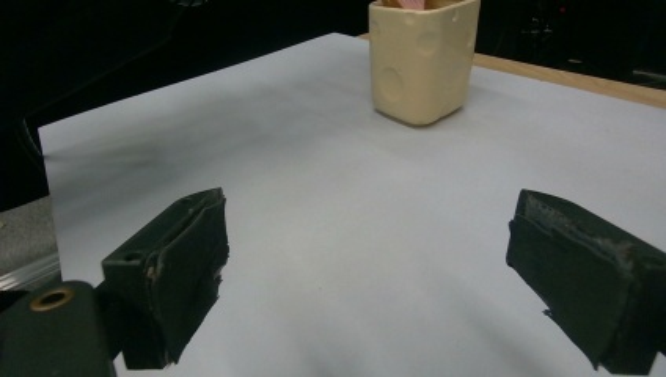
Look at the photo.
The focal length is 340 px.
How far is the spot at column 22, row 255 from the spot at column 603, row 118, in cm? 119.5 cm
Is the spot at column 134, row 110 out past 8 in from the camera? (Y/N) Y
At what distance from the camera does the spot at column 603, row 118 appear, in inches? Roughly 12.8 in from the viewpoint.
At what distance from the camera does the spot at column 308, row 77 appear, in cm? I'd say 48.8 cm.
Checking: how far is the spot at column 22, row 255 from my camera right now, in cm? The depth is 85.7 cm.
